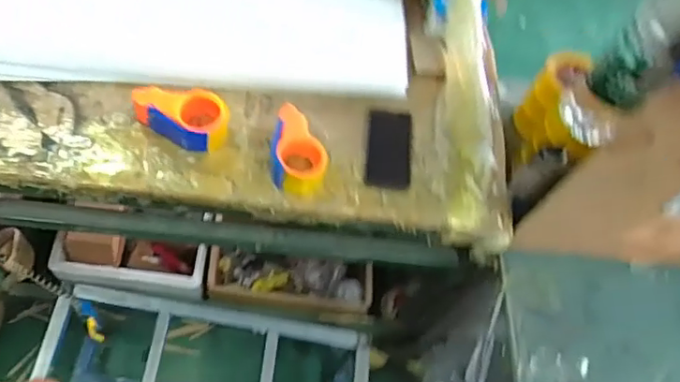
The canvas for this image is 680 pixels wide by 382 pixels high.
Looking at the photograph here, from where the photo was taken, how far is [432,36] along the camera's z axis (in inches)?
44.97

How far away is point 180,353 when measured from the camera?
4.945 ft

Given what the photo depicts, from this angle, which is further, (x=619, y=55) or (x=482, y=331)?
(x=482, y=331)

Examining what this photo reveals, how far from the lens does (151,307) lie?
121.1 centimetres

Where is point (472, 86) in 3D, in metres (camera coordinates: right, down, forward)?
(0.233, -0.190, 1.074)

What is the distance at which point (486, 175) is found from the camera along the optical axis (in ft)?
3.30

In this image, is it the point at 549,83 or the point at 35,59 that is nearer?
the point at 35,59

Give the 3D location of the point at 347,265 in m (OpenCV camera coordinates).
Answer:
(0.012, 0.208, 1.616)

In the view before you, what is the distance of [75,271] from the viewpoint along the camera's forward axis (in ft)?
4.50

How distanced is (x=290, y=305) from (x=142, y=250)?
0.43m

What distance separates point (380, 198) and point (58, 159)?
0.54 m

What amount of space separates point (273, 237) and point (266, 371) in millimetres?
302

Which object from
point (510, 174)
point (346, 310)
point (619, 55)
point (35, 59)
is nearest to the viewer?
point (619, 55)

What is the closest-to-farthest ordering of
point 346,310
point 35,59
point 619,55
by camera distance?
point 619,55, point 35,59, point 346,310

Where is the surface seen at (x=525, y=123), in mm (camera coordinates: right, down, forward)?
(348, -131, 1151)

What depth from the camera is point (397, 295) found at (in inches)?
57.60

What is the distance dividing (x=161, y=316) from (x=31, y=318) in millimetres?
563

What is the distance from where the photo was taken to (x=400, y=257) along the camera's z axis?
1.09 meters

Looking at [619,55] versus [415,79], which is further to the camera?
[415,79]

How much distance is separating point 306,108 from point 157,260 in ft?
2.38

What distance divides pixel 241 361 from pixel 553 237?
0.86m

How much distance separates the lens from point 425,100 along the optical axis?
3.535ft

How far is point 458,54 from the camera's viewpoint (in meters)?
1.09
